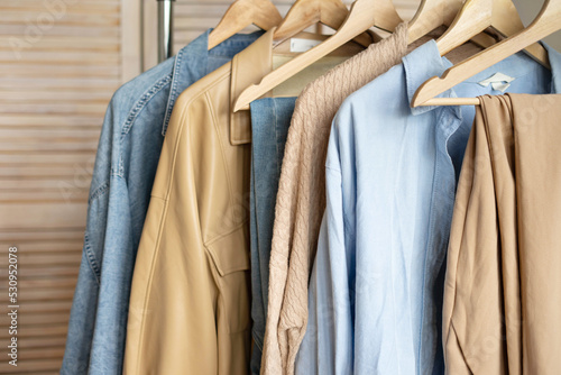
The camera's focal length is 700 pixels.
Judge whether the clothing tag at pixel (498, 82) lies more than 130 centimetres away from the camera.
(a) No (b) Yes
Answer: a
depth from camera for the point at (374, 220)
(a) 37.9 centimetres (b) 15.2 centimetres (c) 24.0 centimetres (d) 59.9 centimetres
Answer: d
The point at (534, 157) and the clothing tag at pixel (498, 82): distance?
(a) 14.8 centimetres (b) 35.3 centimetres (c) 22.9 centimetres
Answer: a
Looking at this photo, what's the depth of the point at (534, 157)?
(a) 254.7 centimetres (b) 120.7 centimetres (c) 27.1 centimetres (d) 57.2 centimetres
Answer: d
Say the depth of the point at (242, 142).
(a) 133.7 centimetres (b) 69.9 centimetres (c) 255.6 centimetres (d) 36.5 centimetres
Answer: b
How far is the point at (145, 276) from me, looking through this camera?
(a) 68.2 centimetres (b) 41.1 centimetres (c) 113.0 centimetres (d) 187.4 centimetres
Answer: a
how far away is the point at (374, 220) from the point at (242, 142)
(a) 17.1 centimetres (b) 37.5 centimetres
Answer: a
